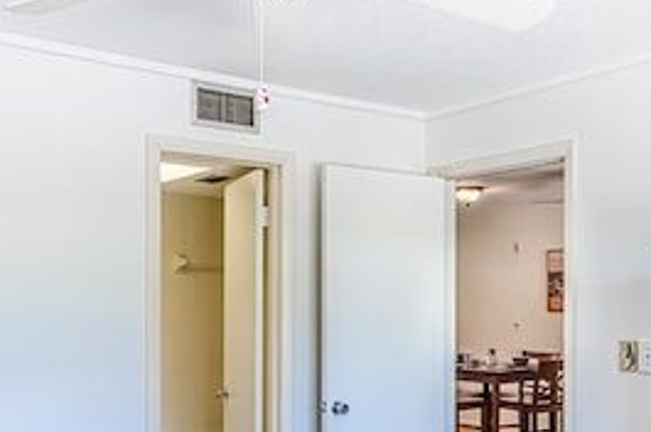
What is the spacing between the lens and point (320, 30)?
3.06 metres

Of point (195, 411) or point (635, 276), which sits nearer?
point (635, 276)

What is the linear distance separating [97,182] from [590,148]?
1.99m

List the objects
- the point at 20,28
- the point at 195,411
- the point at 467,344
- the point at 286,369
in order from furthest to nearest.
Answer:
the point at 467,344 → the point at 195,411 → the point at 286,369 → the point at 20,28

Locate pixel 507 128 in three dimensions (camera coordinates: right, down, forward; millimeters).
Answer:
(824, -383, 3918)

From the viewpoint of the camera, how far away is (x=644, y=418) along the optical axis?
3213mm

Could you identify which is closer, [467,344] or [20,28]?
[20,28]

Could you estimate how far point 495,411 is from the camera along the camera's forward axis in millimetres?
6536

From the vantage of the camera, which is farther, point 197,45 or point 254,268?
point 254,268

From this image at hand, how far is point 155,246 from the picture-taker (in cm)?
339

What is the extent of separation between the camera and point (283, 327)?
3778 mm

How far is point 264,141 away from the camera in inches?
150

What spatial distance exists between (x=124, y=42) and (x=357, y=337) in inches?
64.1

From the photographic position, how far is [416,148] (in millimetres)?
4364

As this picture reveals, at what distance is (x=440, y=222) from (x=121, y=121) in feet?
5.45

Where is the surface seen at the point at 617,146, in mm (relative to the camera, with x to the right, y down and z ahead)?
(1159, -266, 3423)

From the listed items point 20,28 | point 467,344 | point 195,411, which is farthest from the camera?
point 467,344

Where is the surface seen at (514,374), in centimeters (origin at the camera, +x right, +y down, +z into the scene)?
(147, 125, 651)

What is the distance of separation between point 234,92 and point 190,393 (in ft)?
9.60

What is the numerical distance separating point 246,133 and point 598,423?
6.29 ft

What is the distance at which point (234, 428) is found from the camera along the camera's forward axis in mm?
4128

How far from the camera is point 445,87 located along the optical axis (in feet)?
12.6

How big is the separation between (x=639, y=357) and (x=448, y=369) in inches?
44.8
